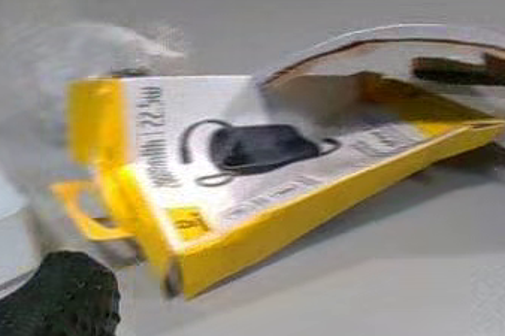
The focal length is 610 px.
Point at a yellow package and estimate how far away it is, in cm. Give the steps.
Pixel: (250, 168)
Endpoints: (57, 194), (427, 166)
Apparent size = sqrt((427 - 57)**2 + (194 - 166)**2) = 371 px
Real size ~ 17.0 cm
Depth = focal length * real size / apparent size = 610 * 17.0 / 371 = 28.0 cm
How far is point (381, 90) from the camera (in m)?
0.32
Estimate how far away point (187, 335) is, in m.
0.24
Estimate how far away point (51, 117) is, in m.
0.34
